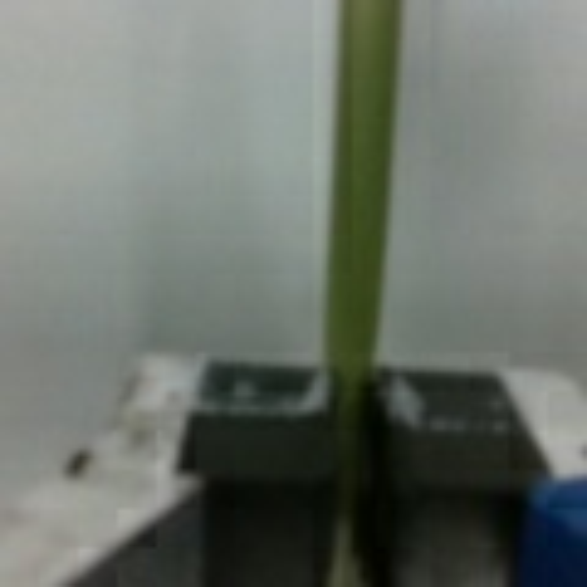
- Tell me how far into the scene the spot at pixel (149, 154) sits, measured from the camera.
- Somewhere near 8.7 in.
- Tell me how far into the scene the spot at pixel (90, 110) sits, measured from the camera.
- Somewhere near 8.5 in.
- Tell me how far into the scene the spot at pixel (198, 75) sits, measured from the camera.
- Somewhere near 8.5 in.
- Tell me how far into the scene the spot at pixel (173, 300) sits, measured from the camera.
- Somewhere near 9.1 in.
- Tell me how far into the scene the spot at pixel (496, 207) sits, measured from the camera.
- Somewhere near 9.0 in.
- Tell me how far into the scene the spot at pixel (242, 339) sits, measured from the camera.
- Somewhere near 9.3 in.
